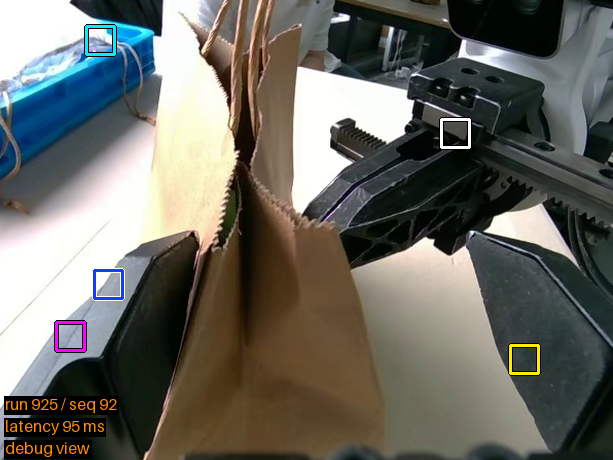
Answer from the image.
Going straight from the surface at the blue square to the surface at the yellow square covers 3.1 inches.
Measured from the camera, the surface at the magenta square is 2.4 inches away.
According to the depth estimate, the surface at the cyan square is 17.8 inches from the camera.
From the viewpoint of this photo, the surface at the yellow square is 3.1 inches away.
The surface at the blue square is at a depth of 2.7 inches.
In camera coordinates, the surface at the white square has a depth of 5.3 inches.
